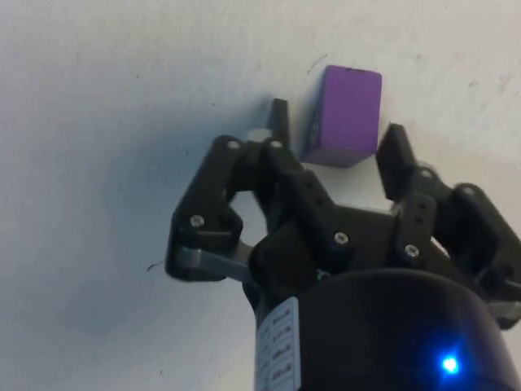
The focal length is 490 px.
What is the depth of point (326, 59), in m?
0.241
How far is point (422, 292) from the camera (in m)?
0.117
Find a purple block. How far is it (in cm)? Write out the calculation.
Pixel: (344, 128)
Opposite edges: (337, 166), (352, 68)
Apparent size = sqrt((352 - 337)^2 + (166 - 68)^2) = 99 px
True size ≈ 5.3 cm
Depth = focal length * true size / apparent size = 490 * 5.3 / 99 = 26.2 cm
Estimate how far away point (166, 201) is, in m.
0.294
